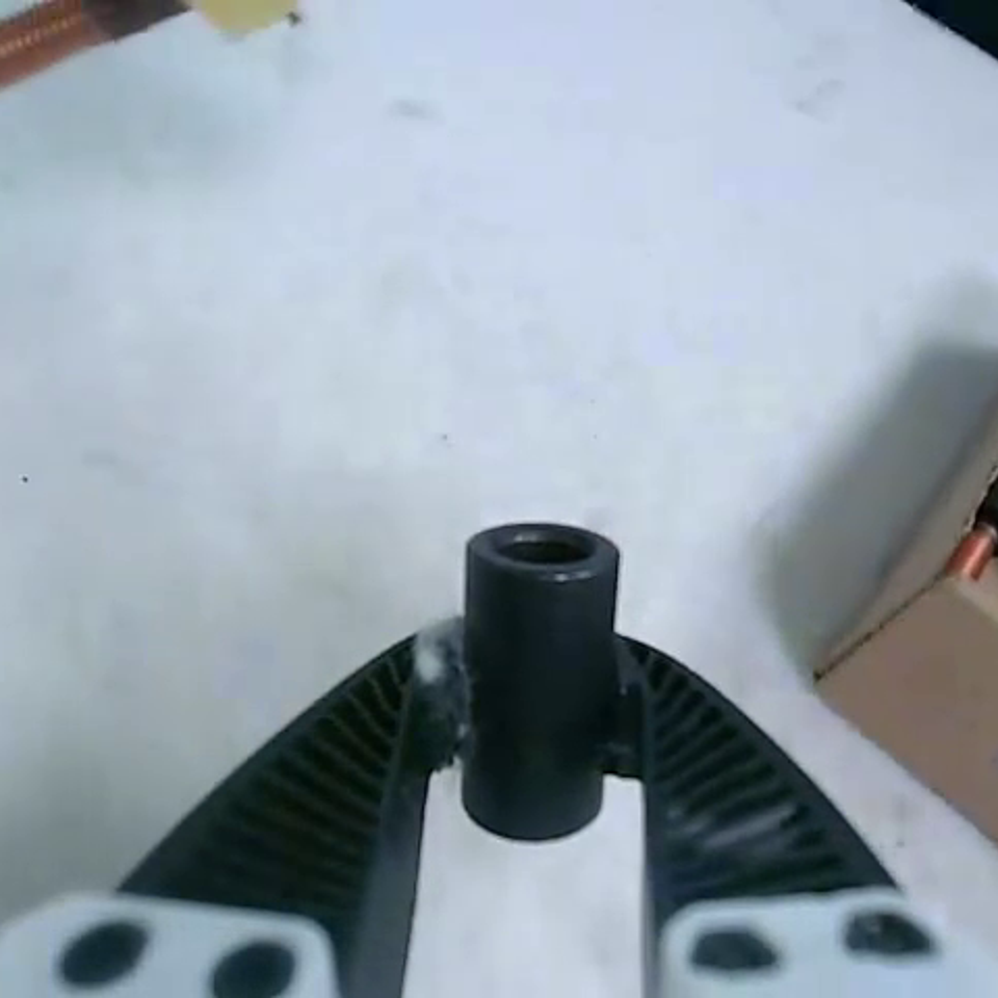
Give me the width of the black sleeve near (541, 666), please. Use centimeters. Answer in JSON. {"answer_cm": 2.0}
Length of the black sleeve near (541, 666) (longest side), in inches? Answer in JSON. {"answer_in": 1.6}
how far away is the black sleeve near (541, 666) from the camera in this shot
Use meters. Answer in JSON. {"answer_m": 0.116}
